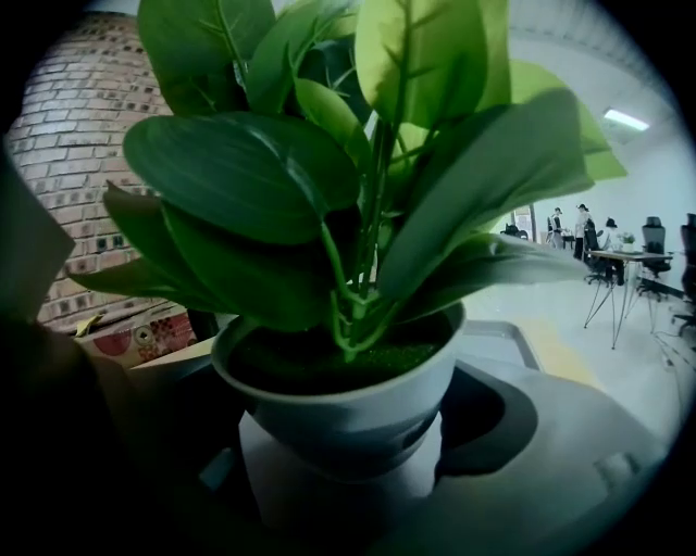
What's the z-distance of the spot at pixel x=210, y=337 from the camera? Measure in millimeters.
296
